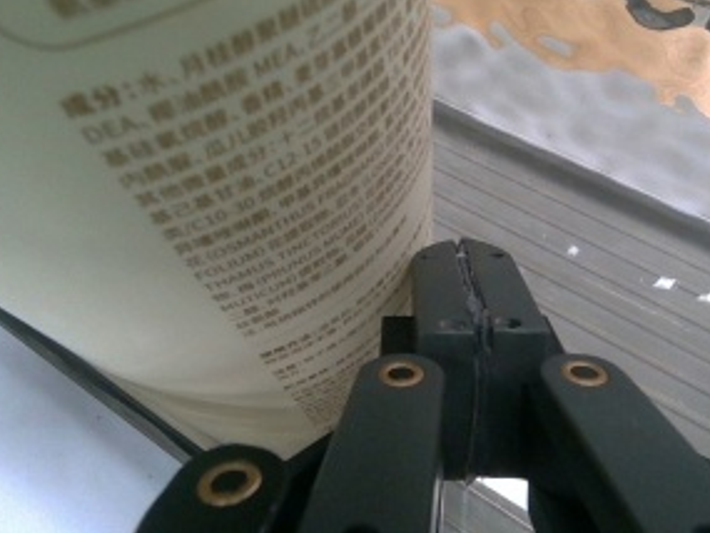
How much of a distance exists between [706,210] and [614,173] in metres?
0.03

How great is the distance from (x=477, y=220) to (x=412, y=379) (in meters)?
0.13

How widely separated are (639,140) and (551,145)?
3.3cm

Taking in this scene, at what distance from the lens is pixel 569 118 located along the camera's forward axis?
0.18 meters

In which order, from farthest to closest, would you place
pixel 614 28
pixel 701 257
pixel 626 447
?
pixel 701 257 > pixel 614 28 > pixel 626 447

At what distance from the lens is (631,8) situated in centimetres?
13.9

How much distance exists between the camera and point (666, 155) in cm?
16.9

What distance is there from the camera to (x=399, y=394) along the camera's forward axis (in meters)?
0.07

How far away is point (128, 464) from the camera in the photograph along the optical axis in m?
0.16

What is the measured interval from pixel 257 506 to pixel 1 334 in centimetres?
16.8

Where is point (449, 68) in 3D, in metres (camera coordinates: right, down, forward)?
(0.036, -0.075, 0.200)

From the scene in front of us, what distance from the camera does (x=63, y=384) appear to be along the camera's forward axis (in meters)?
0.18

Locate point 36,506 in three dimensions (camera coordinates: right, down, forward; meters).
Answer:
(-0.088, 0.067, 0.160)

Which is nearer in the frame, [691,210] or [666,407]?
[666,407]

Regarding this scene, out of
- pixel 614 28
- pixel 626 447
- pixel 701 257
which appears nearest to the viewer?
pixel 626 447

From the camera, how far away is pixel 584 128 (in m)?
0.18

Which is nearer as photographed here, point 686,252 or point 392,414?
point 392,414

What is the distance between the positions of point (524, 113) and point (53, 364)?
0.594ft

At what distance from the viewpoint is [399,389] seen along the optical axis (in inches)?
2.73

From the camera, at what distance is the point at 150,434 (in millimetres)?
166

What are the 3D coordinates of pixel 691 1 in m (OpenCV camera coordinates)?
(0.086, -0.068, 0.128)

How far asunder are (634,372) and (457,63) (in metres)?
0.12

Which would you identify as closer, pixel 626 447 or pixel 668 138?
pixel 626 447
